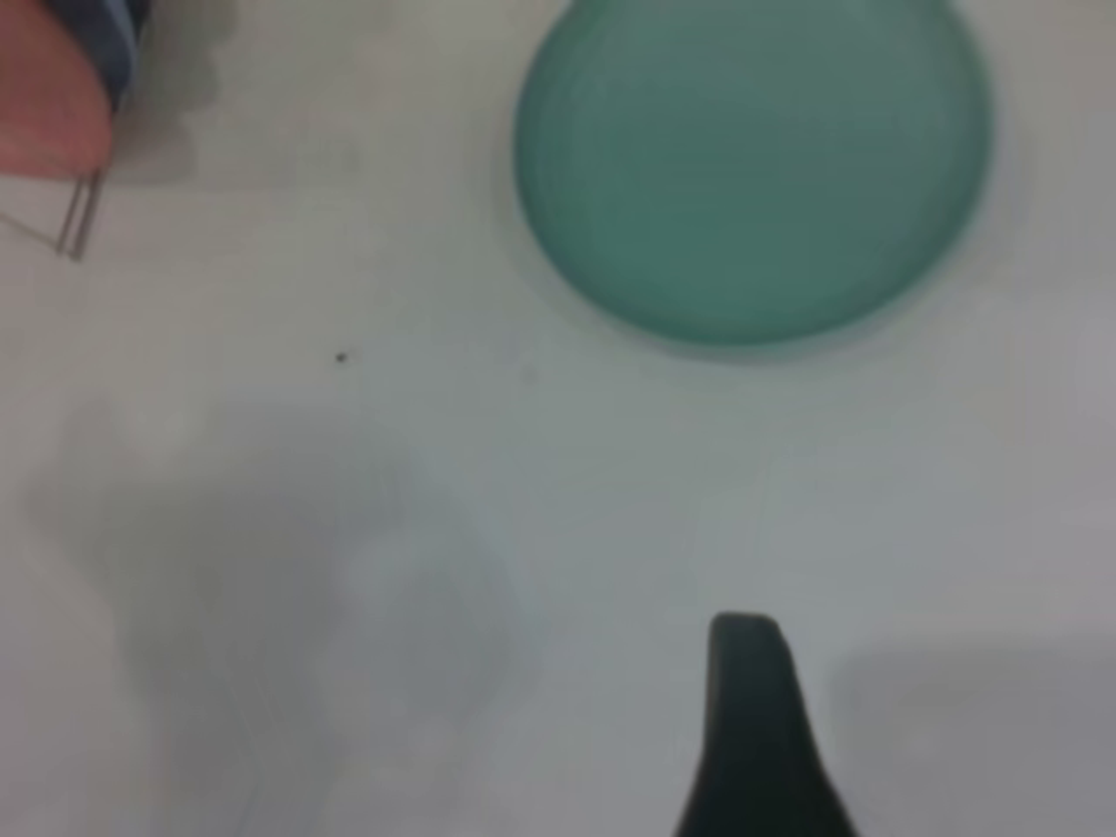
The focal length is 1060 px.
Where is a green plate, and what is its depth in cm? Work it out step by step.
Position in the image: (741, 170)
Opposite edges: (517, 172), (984, 172)
Apparent span = 984 − 517 = 467 px
Physical span ≈ 19.9 cm
Distance = focal length × physical span / apparent span = 1060 × 19.9 / 467 = 45.2 cm
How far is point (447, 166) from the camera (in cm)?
50.9
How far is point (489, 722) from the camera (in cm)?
43.6
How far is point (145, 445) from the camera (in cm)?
50.5
